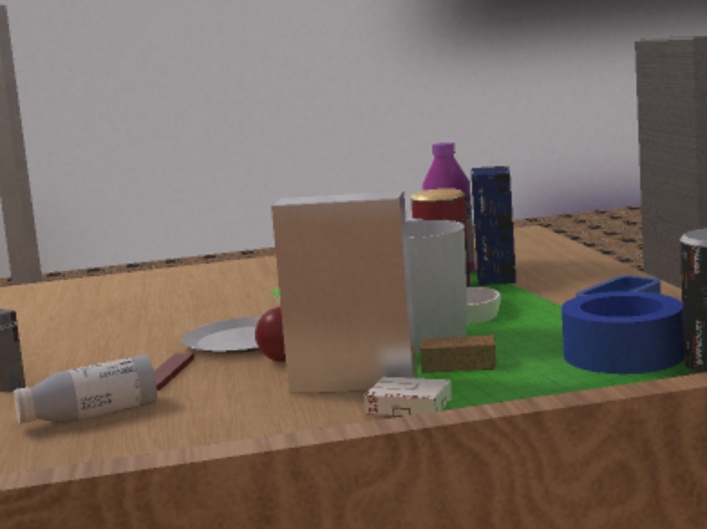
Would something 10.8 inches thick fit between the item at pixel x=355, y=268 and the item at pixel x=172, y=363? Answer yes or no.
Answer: No
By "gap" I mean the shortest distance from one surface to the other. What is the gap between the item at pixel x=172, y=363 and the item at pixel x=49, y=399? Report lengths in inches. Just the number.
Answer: 0.6
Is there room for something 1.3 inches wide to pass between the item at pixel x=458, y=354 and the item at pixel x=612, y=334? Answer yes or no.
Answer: Yes
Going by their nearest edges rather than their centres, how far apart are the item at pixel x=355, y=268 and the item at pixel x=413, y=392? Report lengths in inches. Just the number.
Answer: 0.5
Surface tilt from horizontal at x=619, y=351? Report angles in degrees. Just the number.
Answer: 90
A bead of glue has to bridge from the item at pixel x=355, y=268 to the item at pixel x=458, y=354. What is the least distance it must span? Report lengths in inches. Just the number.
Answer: 0.3
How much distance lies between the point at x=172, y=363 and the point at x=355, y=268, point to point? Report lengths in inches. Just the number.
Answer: 9.8
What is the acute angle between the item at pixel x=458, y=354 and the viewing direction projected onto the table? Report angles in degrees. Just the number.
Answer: 83
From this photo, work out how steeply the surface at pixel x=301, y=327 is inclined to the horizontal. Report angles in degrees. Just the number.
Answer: 90
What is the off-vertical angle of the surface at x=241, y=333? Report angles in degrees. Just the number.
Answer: 88
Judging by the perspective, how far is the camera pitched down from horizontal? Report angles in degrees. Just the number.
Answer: 12
